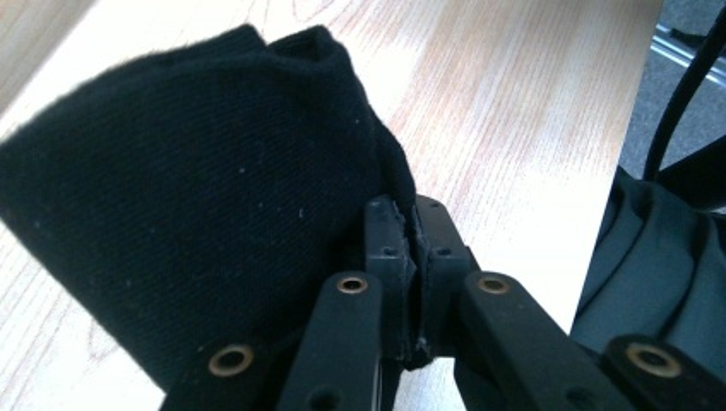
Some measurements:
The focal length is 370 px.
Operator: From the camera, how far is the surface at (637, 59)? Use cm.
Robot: 15.4 cm
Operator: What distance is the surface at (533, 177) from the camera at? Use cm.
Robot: 13.3 cm
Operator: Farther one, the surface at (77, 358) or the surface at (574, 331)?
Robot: The surface at (574, 331)
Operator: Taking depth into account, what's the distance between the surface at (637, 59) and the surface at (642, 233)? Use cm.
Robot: 10.3 cm
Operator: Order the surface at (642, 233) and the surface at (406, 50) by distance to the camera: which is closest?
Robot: The surface at (406, 50)
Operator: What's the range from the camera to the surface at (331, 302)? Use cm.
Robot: 6.6 cm
